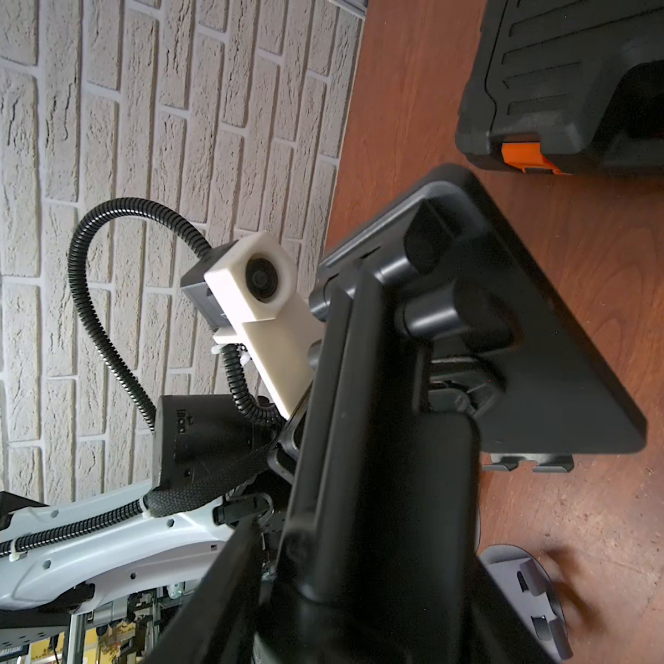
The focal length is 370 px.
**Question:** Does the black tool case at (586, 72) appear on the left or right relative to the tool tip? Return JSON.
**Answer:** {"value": "right"}

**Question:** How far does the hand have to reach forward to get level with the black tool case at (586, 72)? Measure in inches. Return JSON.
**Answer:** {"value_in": 7.6}

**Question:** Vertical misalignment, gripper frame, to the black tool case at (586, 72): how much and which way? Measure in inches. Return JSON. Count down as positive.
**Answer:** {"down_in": -4.5}

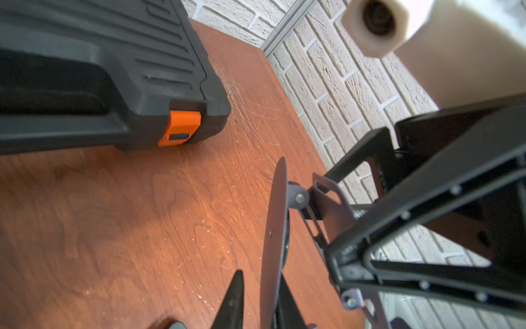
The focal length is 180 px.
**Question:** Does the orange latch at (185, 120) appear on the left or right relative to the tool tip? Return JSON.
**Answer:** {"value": "left"}

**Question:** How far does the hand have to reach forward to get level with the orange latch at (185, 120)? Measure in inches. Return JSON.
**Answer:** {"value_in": 5.2}

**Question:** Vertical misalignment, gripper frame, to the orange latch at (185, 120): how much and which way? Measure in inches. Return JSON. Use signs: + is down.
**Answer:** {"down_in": -1.7}

